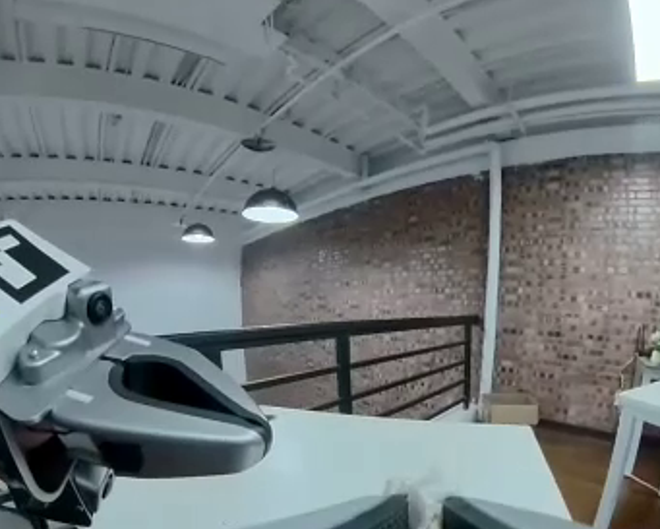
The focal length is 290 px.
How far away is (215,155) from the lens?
410.7cm

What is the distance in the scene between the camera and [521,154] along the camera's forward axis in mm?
2260

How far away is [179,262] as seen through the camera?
19.184ft

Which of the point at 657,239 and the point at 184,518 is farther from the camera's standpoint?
the point at 657,239

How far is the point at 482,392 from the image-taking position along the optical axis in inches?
81.57

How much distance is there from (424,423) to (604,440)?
6.829 ft

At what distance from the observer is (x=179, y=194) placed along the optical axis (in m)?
4.59

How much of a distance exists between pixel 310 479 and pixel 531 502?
370mm

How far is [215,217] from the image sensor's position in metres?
6.32

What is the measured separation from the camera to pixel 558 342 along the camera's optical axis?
1774 mm

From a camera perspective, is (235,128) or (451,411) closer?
(451,411)

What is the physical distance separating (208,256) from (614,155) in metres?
6.44

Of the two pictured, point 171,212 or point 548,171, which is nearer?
point 548,171

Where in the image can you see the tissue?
[419, 516]

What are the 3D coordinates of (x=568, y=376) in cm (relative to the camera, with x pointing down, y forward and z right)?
(78.6, 165.2, 181.8)

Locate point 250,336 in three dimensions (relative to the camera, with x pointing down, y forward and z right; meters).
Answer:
(0.265, 1.164, -0.317)

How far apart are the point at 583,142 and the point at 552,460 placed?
2496 millimetres

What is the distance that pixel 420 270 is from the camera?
9.767ft
